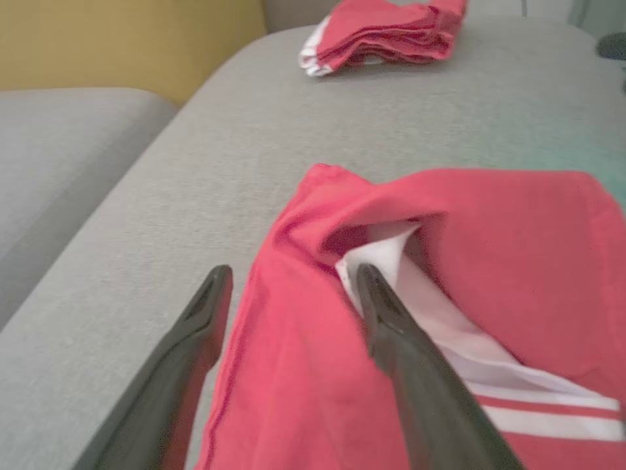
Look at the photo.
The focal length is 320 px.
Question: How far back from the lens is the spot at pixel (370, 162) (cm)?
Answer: 24.7

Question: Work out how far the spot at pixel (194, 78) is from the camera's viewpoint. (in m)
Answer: 0.572

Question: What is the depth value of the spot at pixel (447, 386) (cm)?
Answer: 6.3

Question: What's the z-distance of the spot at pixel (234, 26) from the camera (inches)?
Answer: 23.9

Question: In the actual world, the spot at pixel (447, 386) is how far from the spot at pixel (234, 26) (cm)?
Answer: 71.4

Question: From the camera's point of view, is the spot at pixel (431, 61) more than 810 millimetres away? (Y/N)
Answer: N

